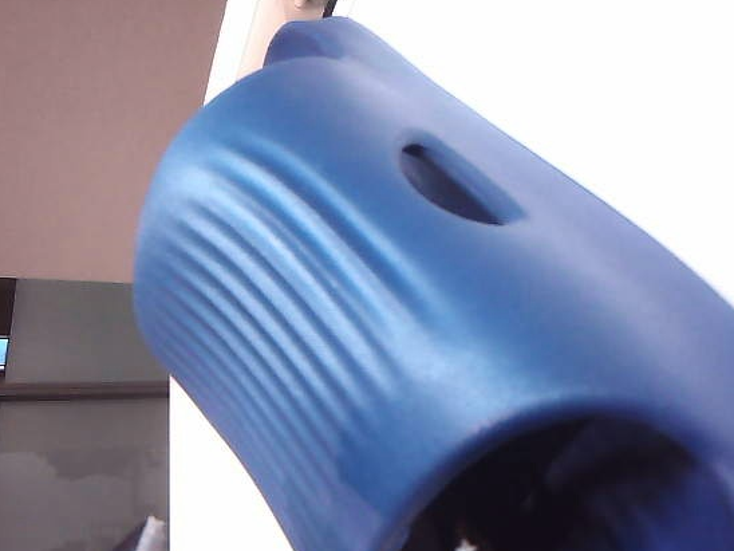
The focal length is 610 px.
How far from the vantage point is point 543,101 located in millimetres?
142

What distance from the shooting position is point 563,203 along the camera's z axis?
117 millimetres

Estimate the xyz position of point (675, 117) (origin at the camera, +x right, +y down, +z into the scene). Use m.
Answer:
(0.055, -0.028, 0.109)

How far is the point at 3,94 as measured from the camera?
0.43 meters

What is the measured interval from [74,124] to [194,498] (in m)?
0.33

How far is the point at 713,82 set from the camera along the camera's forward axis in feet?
0.34

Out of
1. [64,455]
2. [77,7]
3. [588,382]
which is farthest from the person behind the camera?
[64,455]

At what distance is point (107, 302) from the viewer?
2954 mm

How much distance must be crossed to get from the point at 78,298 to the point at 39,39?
9.086 ft

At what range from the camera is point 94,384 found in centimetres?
271.9

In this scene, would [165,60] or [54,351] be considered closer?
[165,60]

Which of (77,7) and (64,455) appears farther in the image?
(64,455)

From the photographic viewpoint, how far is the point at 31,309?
278.9 centimetres

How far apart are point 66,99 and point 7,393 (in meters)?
2.53

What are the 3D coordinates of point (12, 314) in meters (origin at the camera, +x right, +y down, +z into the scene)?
(-1.583, 0.174, 2.733)

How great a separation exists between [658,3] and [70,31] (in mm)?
396

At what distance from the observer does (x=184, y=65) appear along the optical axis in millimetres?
446

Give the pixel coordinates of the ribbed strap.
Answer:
(332, 318)
